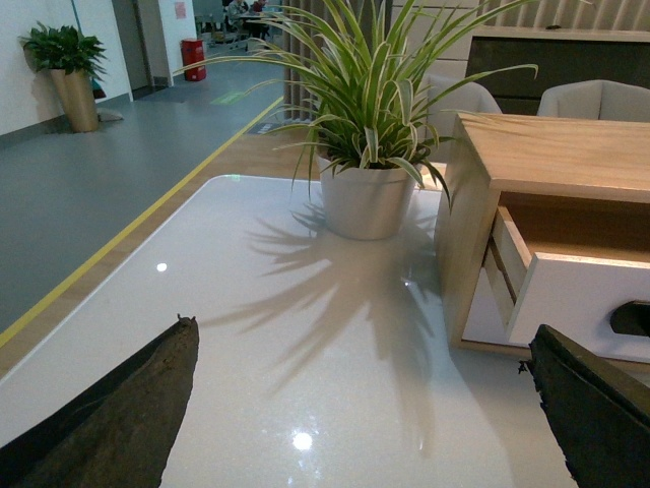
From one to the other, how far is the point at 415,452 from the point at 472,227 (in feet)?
0.726

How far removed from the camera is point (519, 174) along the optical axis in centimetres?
36.4

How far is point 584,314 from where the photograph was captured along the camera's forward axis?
288 mm

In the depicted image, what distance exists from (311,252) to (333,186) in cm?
11.1

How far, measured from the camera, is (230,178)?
90.6 centimetres

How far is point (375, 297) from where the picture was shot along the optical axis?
56.1 cm

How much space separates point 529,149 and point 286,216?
1.452ft

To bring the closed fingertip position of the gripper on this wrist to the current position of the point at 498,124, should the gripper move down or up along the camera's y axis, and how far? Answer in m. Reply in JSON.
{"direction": "up", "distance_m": 0.183}

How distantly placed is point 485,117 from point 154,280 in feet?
1.700

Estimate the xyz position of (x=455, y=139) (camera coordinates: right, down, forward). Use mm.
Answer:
(180, -151, 555)

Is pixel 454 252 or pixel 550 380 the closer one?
pixel 550 380

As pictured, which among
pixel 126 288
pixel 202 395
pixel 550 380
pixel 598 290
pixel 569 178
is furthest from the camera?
pixel 126 288

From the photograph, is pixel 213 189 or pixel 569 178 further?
pixel 213 189

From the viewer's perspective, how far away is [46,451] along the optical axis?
0.195 ft

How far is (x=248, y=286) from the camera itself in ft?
1.892

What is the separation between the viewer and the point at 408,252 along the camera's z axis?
66.3 cm

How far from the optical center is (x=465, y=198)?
0.455 metres

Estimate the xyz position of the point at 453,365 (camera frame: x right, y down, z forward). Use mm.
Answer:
(145, 130, 454)

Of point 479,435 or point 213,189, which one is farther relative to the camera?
point 213,189

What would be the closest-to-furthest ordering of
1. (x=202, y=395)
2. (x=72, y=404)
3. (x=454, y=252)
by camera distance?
(x=72, y=404) < (x=202, y=395) < (x=454, y=252)

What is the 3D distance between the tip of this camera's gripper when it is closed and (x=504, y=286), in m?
0.275

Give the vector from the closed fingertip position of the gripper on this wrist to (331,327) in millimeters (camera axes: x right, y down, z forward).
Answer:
(0, 76, 404)

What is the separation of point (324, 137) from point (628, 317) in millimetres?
464

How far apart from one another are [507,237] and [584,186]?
3.35 inches

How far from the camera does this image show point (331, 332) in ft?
1.634

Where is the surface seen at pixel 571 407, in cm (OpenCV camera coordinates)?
(5.2, 3.3, 8.4)

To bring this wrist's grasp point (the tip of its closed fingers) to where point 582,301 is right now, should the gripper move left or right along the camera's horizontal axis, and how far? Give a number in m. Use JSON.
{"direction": "right", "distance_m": 0.172}
